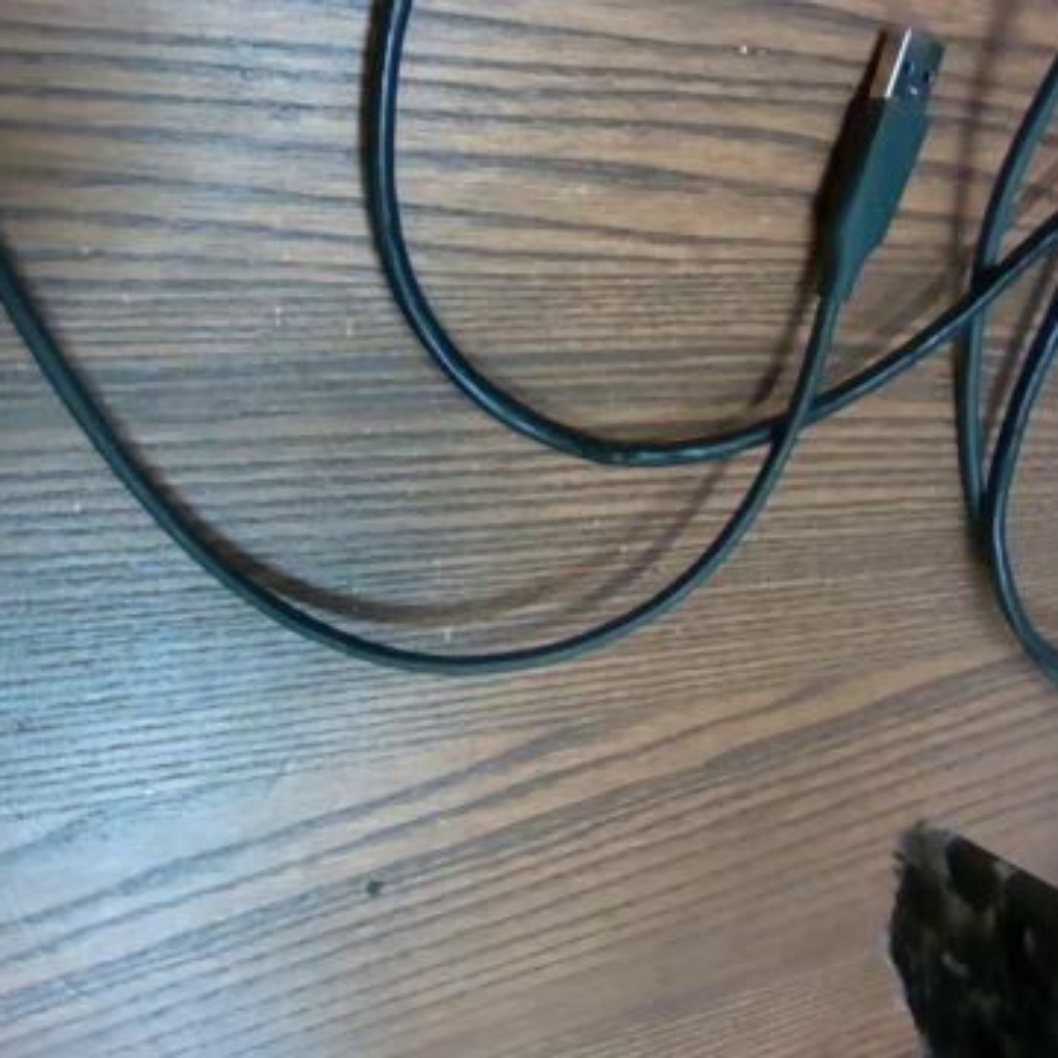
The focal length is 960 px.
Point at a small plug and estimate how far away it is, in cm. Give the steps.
Position in the image: (889, 116)
Opposite edges: (837, 151), (908, 177)
Size in pixels = sqrt((908 - 837)^2 + (177 - 151)^2) = 76 px
True size ≈ 1.5 cm
Distance = focal length * true size / size in pixels = 960 * 1.5 / 76 = 18.9 cm
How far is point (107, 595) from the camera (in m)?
0.173
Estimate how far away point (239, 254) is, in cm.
15.6
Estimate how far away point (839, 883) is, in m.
0.291
